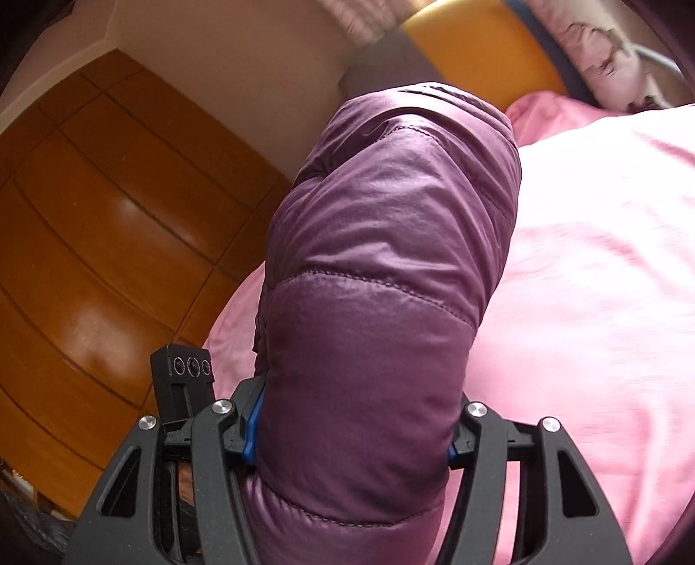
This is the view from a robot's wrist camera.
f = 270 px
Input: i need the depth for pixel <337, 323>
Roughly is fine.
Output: 8 cm
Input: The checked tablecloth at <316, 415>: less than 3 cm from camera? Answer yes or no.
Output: checked tablecloth not visible
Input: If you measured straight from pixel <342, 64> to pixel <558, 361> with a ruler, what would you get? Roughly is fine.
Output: 136 cm
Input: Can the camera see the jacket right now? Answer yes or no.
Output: yes
